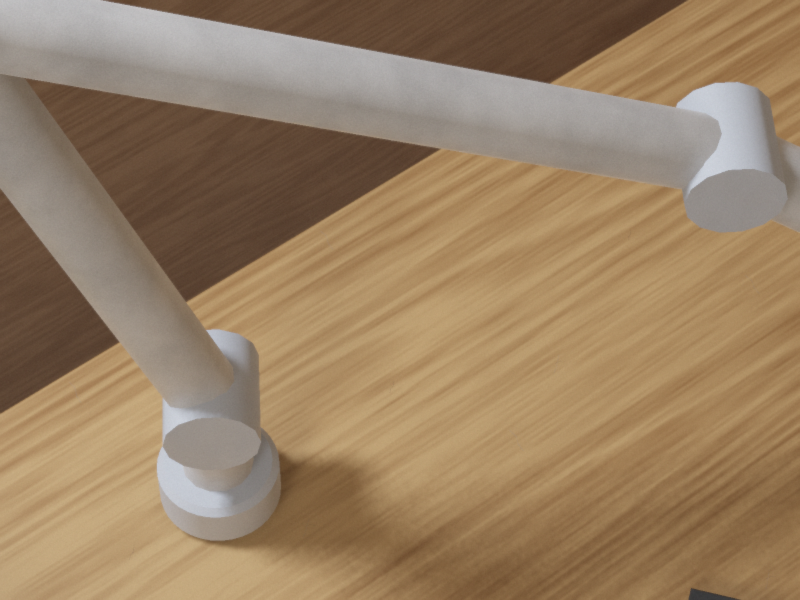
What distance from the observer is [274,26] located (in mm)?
2030

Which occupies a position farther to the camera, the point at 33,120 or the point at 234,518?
the point at 234,518

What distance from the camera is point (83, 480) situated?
5.109 feet

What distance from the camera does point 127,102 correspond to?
1.974 metres

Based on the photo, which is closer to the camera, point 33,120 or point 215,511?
point 33,120

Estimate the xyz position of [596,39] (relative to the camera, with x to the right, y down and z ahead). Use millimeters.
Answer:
(183, -243, 2370)

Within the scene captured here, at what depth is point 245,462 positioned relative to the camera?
4.824 feet

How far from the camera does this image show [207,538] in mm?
1527

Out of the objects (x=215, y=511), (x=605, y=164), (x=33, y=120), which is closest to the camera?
(x=33, y=120)

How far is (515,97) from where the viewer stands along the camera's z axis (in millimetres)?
1310

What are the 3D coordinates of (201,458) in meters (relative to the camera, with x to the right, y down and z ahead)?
(-0.114, 0.091, 1.464)

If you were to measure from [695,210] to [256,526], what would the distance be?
0.344 m

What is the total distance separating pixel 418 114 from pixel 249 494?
1.059 feet

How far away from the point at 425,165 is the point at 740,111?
369mm

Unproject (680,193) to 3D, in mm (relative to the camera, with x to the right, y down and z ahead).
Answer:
(187, -71, 1689)

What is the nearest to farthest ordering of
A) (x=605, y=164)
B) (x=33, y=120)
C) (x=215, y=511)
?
1. (x=33, y=120)
2. (x=605, y=164)
3. (x=215, y=511)

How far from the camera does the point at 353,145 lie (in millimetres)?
2224

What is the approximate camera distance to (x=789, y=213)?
4.558 ft

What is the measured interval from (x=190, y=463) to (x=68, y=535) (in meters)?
0.114

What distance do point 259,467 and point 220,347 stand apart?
0.321 feet

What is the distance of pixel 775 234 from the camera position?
1669 mm

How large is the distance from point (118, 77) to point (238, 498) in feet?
1.205
